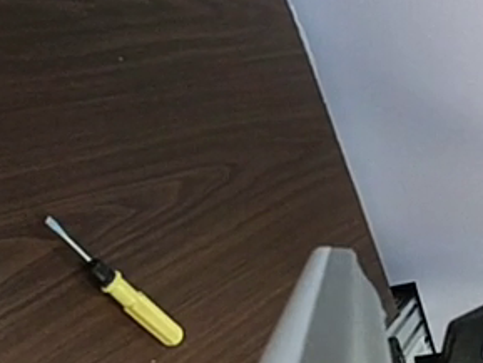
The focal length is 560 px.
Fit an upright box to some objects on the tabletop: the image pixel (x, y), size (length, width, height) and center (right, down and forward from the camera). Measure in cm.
- yellow screwdriver: [137, 305], [13.7, 2.0, 1.6], [-9.6, 8.0, 41.9] cm

